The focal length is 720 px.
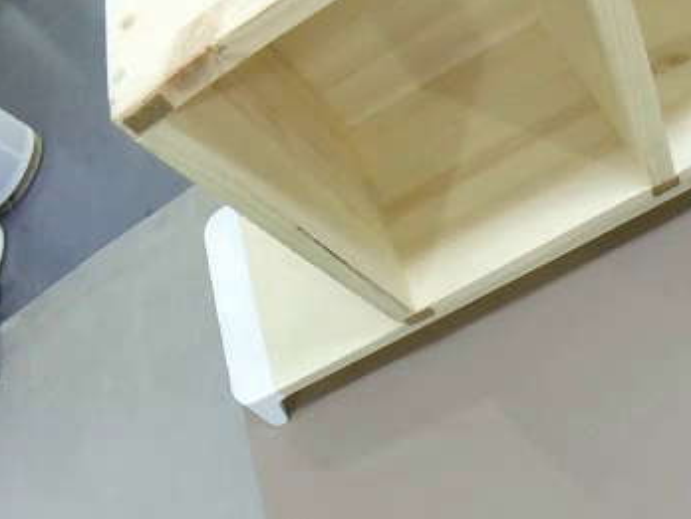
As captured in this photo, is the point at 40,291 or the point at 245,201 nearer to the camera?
the point at 245,201

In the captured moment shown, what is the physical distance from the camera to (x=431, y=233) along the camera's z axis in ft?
1.666

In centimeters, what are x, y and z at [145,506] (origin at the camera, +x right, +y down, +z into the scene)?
(-49.1, 58.2, 162.1)

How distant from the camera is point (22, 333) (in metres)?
2.123

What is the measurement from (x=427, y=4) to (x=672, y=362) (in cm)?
30.5

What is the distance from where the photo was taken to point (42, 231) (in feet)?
7.399

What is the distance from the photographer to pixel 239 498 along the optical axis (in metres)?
1.498

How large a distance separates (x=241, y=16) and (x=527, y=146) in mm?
285

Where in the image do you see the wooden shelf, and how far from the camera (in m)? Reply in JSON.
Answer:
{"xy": [616, 56], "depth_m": 0.328}

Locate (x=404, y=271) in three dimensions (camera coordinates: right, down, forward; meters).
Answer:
(0.041, 0.008, 0.507)

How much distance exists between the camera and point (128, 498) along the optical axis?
5.441 feet

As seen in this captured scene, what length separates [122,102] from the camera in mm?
282

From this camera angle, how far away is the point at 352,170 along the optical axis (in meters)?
0.528

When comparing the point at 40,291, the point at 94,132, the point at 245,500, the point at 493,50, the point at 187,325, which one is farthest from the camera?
the point at 94,132

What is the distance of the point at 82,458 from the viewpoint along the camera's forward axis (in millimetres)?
1790

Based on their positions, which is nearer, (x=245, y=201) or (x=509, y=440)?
(x=245, y=201)

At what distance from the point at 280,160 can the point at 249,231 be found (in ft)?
0.754

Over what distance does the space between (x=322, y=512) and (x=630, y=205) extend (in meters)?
0.328
